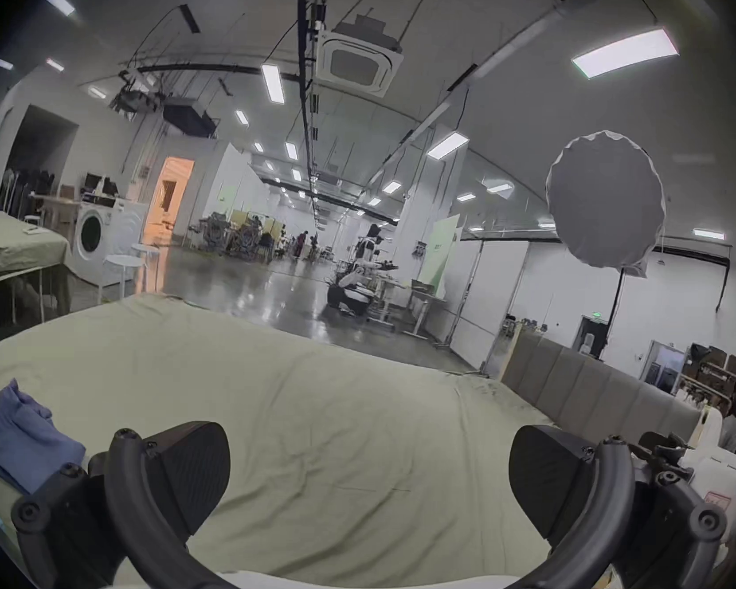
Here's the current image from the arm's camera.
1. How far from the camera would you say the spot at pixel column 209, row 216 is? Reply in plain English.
It's about 5.39 meters away.
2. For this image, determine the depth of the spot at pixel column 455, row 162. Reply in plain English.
Depth: 6.20 meters.
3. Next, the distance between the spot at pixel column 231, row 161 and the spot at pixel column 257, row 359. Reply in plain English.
~7.51 meters
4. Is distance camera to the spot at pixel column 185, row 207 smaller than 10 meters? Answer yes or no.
yes
